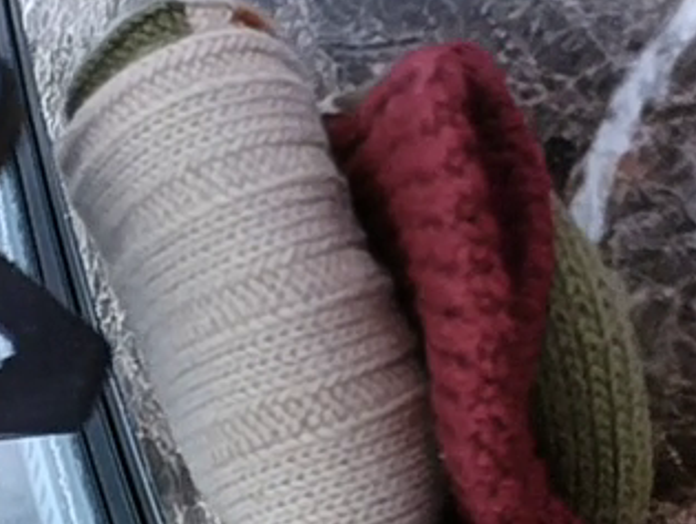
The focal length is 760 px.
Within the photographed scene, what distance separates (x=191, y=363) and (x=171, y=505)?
12.1 cm

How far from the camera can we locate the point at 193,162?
71 millimetres

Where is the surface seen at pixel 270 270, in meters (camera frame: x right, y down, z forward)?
(-0.007, 0.001, 0.069)

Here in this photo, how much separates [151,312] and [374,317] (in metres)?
0.022

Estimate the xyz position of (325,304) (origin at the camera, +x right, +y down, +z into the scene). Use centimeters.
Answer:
(-0.2, 0.4, 6.9)

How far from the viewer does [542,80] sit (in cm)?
8.3

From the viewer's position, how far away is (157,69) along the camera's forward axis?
72mm

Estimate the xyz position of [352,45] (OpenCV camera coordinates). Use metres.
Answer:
(0.001, -0.033, 0.111)

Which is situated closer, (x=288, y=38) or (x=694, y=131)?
(x=694, y=131)

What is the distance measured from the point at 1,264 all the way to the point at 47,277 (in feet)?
0.535

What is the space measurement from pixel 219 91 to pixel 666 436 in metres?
0.056

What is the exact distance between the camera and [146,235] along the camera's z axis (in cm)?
7.2

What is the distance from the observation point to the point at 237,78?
72mm

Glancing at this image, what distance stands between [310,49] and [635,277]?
0.225ft

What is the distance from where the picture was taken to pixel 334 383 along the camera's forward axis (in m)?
0.068

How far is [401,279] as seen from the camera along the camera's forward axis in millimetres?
73

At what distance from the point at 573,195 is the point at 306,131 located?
0.030m

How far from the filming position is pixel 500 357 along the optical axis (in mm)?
64

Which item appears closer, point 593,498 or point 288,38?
point 593,498

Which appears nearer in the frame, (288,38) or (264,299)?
(264,299)

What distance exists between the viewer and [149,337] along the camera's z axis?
2.95 inches
